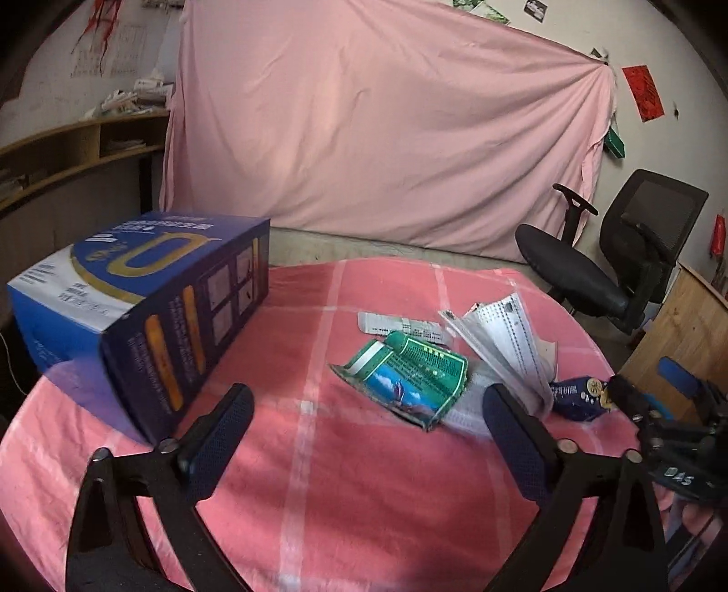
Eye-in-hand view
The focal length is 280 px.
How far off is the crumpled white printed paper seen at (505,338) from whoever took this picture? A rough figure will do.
147mm

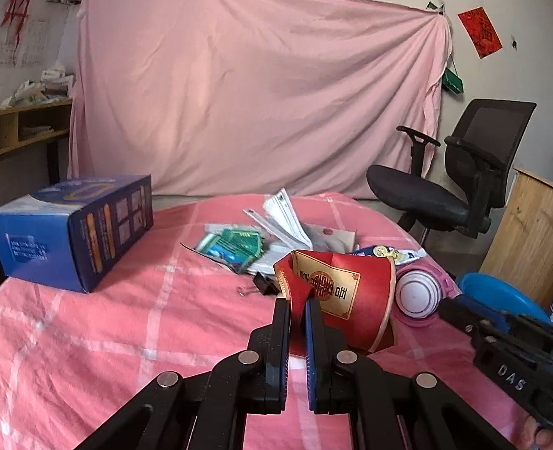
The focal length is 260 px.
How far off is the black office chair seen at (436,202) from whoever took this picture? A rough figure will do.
697mm

